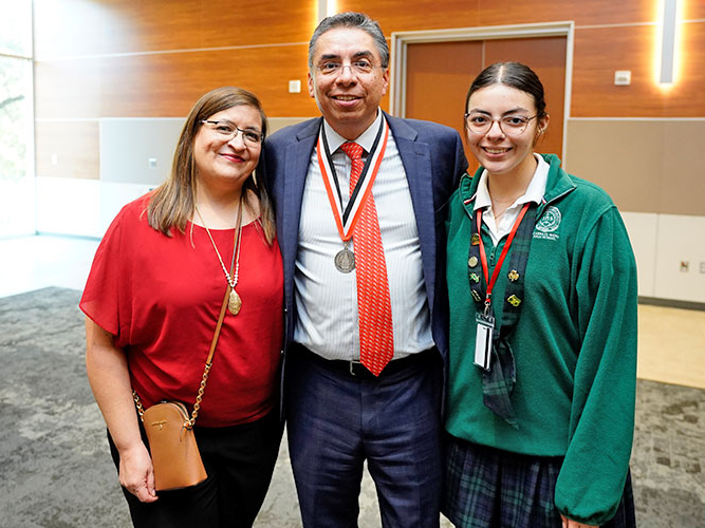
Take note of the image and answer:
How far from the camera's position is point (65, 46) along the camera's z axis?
396 inches

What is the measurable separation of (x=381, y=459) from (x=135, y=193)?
8.55 metres

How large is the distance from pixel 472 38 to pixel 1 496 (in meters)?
6.24

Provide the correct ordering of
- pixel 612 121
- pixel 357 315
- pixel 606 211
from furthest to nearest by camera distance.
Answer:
pixel 612 121 → pixel 357 315 → pixel 606 211

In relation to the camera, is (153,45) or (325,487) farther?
(153,45)

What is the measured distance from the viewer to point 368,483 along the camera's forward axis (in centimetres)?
326

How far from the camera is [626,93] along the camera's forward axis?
672 cm

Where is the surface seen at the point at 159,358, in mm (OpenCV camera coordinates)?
(-495, 242, 1767)

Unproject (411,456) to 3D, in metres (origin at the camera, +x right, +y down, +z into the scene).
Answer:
(0.16, 0.51, 1.83)

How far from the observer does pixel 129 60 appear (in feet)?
31.1

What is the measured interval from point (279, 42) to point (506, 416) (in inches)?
296

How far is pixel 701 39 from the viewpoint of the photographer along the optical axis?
6.40 metres

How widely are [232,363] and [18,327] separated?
14.8 ft

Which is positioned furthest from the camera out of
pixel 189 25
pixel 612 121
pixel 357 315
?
pixel 189 25

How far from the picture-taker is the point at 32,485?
3.06 m

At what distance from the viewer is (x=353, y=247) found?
182cm

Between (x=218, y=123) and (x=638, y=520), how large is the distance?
237 cm

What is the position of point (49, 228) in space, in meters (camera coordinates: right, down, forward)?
(-4.78, -0.56, 10.85)

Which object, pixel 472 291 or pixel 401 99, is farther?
pixel 401 99

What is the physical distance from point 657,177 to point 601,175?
51 centimetres

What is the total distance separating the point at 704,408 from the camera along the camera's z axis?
13.9 ft

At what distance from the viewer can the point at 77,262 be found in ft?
28.3

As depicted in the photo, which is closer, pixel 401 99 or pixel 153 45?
pixel 401 99
